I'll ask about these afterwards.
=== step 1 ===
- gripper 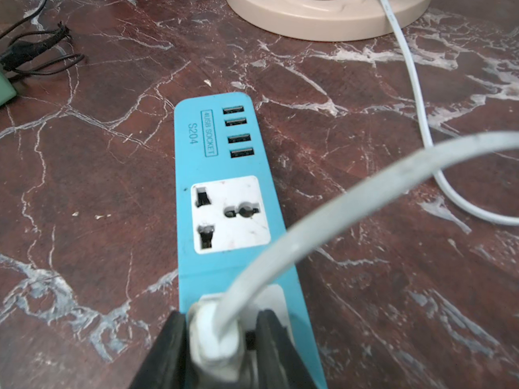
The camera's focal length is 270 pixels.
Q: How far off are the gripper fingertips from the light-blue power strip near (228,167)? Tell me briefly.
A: That's about 0.069 m.
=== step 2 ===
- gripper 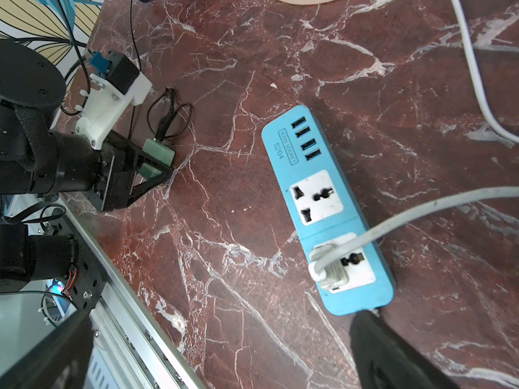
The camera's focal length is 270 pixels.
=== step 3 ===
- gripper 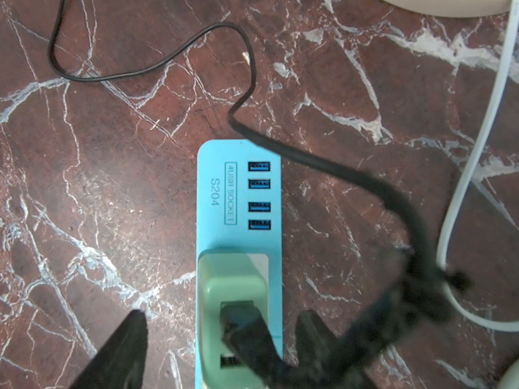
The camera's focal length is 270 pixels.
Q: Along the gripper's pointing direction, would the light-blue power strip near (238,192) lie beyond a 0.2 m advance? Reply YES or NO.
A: NO
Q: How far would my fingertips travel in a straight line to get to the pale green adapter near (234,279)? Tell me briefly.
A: About 0.019 m straight-line.
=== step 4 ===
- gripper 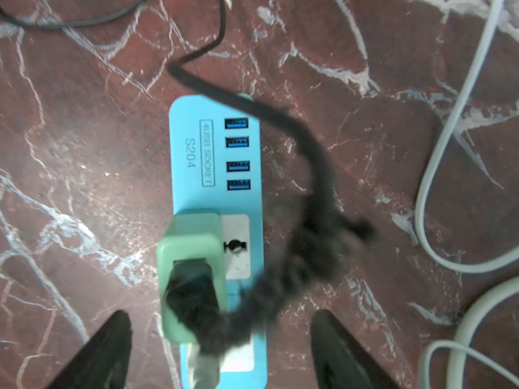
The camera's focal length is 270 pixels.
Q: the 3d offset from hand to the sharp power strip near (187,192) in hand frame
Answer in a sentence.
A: You'd move 0.019 m to the left, 0.012 m up and 0.064 m forward.
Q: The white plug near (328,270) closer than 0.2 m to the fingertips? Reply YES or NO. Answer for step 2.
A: YES
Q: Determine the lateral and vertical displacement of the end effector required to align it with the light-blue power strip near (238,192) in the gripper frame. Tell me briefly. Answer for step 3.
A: Adjust 0.009 m to the right and 0.008 m up.
